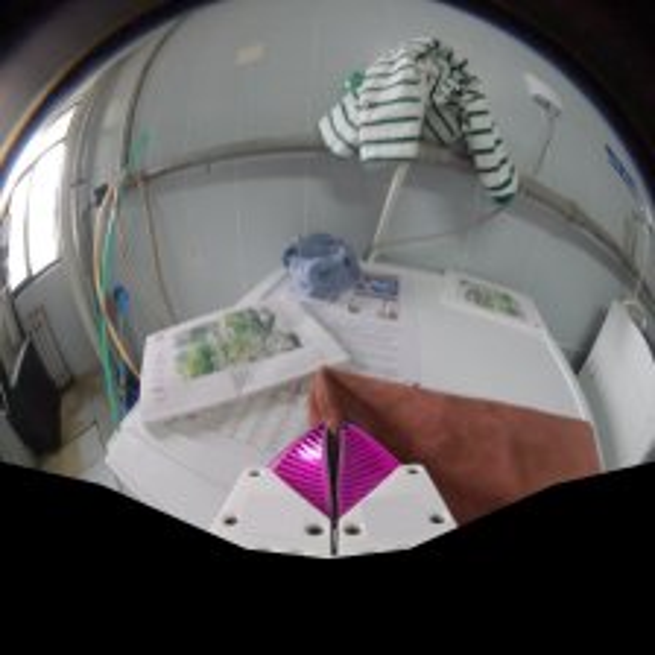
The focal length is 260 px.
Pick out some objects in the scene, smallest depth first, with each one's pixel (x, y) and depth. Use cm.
1. white book: [211, 361]; 26.5 cm
2. metal pipe: [431, 153]; 36.6 cm
3. metal pipe: [302, 144]; 42.5 cm
4. blue cloth: [320, 264]; 43.4 cm
5. white book: [469, 293]; 45.5 cm

